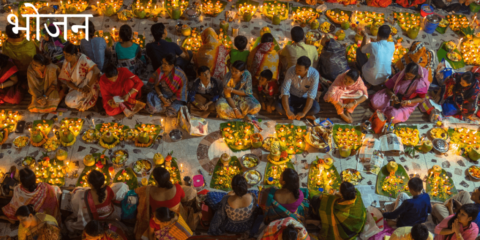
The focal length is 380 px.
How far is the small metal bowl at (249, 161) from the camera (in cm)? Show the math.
Edge pixels: (239, 161), (260, 161)
Real size ~ 29.9 cm
Size in pixels = 260 - 239 = 21 px
Depth = focal length * real size / size in pixels = 380 * 29.9 / 21 = 541.0 cm
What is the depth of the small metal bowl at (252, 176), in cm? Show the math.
Edge pixels: (249, 169), (257, 184)
Real size ~ 23.6 cm
Size in pixels = sqrt((257 - 249)**2 + (184 - 169)**2) = 17 px
Depth = focal length * real size / size in pixels = 380 * 23.6 / 17 = 527.5 cm
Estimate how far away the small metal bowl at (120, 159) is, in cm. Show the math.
Edge pixels: (110, 157), (128, 157)
Real size ~ 26.4 cm
Size in pixels = 128 - 110 = 18 px
Depth = focal length * real size / size in pixels = 380 * 26.4 / 18 = 557.3 cm
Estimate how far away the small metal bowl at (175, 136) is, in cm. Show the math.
Edge pixels: (168, 134), (183, 134)
Real size ~ 22.0 cm
Size in pixels = 183 - 168 = 15 px
Depth = focal length * real size / size in pixels = 380 * 22.0 / 15 = 557.3 cm
